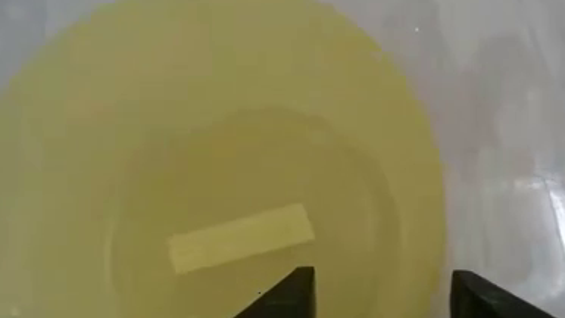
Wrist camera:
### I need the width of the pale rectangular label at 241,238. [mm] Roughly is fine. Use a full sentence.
From the image, the width of the pale rectangular label at 241,238 is estimated at 13 millimeters.

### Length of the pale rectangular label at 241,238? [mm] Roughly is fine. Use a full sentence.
The longest measurement of the pale rectangular label at 241,238 is around 47 millimeters.

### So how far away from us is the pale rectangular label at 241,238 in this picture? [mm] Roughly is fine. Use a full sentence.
In this image, the depth of the pale rectangular label at 241,238 is roughly 156 millimeters.

